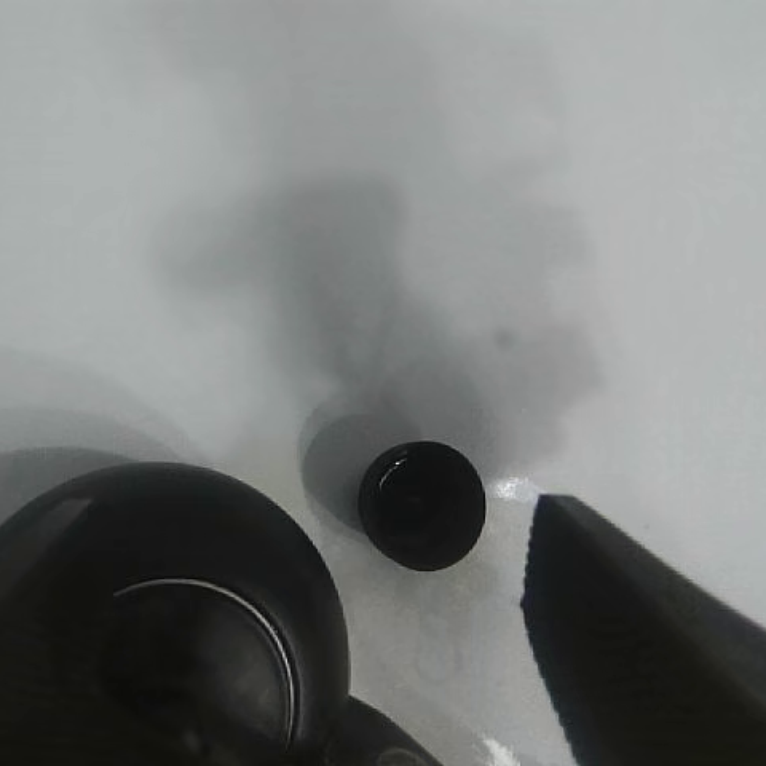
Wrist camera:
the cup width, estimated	5.8 centimetres
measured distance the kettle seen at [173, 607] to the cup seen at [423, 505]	14.1 centimetres
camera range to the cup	34.9 centimetres
